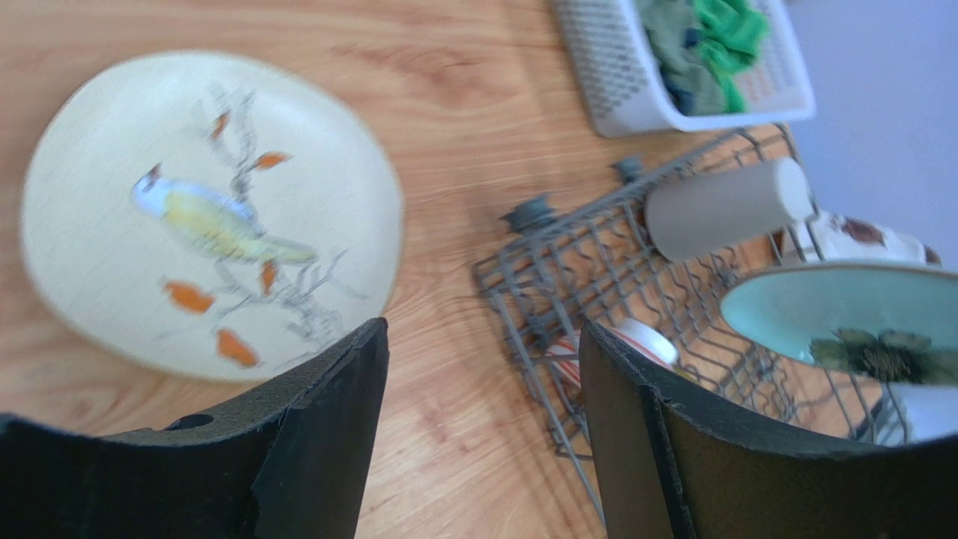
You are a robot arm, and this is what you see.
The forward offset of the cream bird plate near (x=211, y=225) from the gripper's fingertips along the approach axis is 125 millimetres.
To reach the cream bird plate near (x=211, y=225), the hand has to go left.
